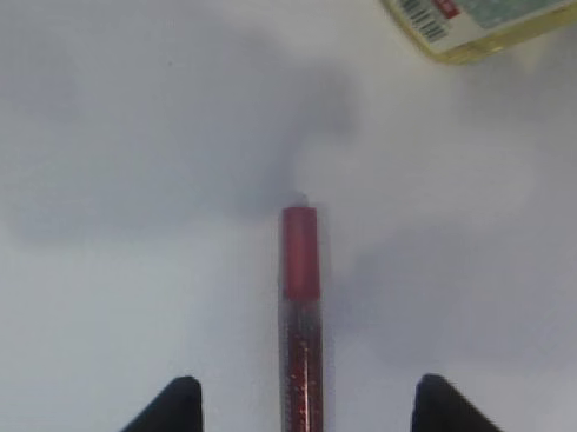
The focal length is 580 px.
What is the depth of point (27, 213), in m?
0.189
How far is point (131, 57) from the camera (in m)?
0.192
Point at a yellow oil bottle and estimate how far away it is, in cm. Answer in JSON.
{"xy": [486, 18], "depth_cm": 17.8}
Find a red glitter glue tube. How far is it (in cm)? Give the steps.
Position in the image: (300, 377)
Endpoints: (283, 378), (323, 377)
Size in pixels = √((323 − 283)² + (378 − 377)²) = 40 px
Physical size ≈ 1.4 cm
Distance from the camera = focal length × physical size / size in pixels = 580 × 1.4 / 40 = 20.3 cm
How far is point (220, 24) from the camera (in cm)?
19.8
